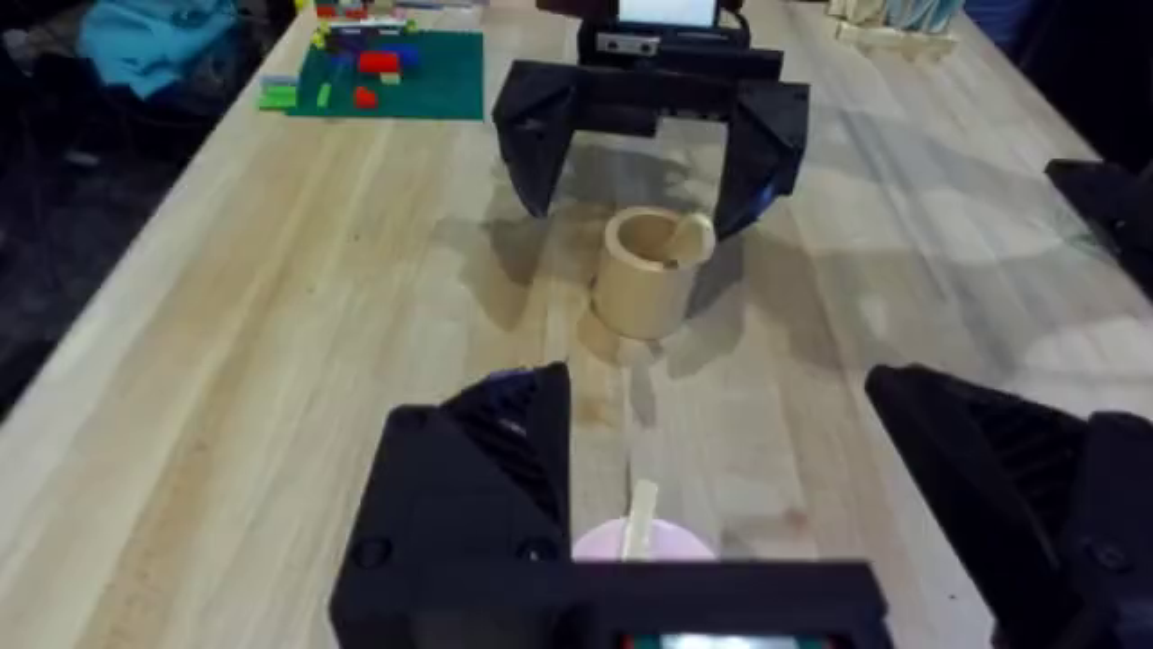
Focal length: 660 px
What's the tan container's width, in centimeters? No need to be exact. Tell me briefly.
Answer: My estimate is 6 centimeters.
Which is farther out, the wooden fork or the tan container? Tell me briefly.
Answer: Looks like the tan container.
